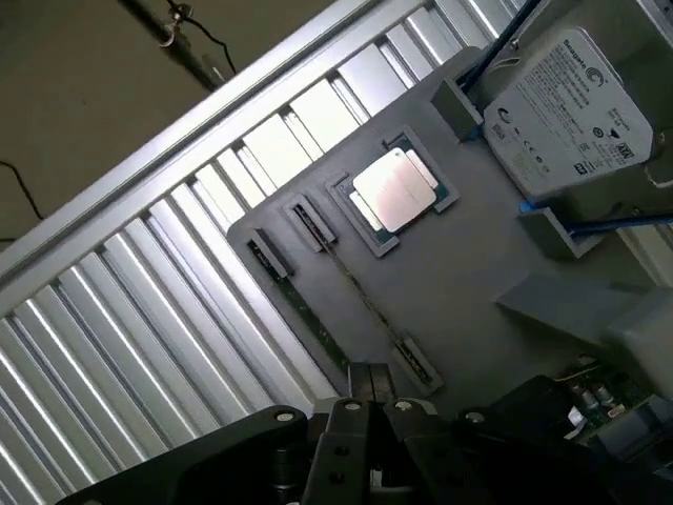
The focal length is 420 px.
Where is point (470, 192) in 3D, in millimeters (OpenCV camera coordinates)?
(87, -42, 267)

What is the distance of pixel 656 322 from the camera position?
0.132 metres

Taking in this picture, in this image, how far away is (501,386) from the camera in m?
0.269

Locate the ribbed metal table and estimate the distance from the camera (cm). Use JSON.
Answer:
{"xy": [159, 347], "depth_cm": 28.8}

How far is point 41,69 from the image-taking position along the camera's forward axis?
1.171 metres

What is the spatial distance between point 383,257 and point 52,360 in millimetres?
244

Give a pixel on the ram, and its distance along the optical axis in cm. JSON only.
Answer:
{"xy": [314, 315], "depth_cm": 27.1}

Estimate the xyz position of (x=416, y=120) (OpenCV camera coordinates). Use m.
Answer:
(0.053, -0.089, 0.268)

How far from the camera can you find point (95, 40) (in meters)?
1.160

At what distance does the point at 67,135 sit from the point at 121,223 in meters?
1.115

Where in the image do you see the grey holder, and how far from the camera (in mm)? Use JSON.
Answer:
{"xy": [464, 284], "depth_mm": 269}

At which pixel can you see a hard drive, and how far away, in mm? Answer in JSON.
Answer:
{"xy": [568, 100], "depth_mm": 172}

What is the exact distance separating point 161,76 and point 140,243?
105.1cm

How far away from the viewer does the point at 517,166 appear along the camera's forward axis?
0.798ft

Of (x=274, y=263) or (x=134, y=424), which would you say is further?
(x=134, y=424)

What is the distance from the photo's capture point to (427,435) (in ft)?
0.309

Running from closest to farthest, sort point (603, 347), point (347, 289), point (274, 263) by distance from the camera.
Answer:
point (603, 347) → point (274, 263) → point (347, 289)

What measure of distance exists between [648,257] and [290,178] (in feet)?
0.806

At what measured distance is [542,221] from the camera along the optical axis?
9.35 inches

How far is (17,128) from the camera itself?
117.5 cm

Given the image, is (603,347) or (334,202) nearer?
(603,347)
